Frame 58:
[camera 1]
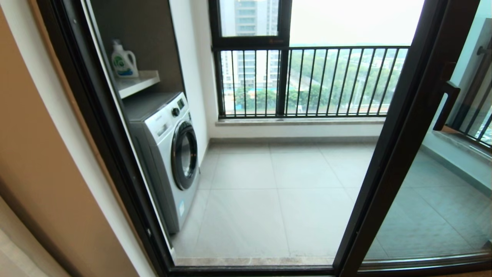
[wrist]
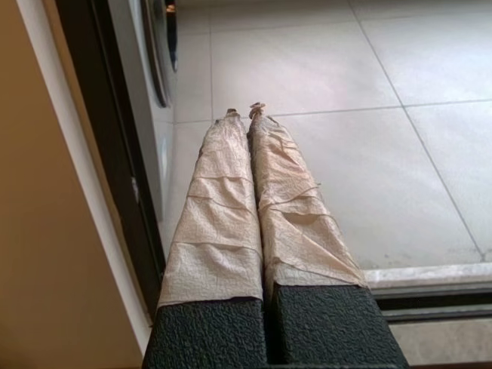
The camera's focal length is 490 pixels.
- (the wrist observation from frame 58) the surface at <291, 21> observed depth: 5.7 ft.
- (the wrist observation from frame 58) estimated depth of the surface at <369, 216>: 3.8 ft.
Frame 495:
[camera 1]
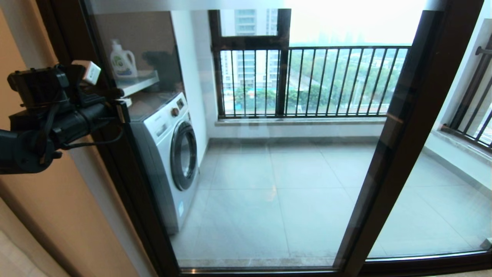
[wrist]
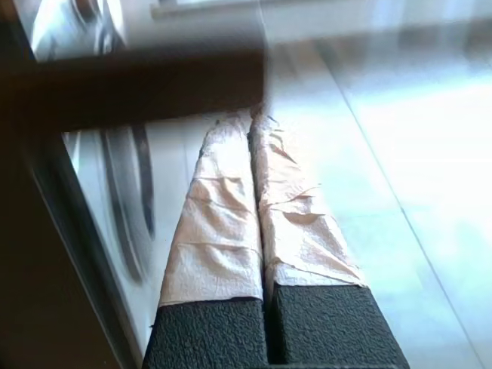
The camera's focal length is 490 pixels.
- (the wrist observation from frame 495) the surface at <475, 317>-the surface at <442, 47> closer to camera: The surface at <475, 317>.
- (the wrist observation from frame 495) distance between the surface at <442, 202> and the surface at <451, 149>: 0.7 ft.
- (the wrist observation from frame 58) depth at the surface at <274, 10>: 5.9 ft.
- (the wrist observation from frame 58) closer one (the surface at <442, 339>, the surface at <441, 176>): The surface at <442, 339>.
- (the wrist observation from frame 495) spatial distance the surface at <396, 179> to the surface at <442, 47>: 2.1 ft.
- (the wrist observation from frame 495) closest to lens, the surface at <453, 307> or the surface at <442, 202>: The surface at <453, 307>.
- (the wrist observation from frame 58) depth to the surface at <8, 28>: 1.2 ft.
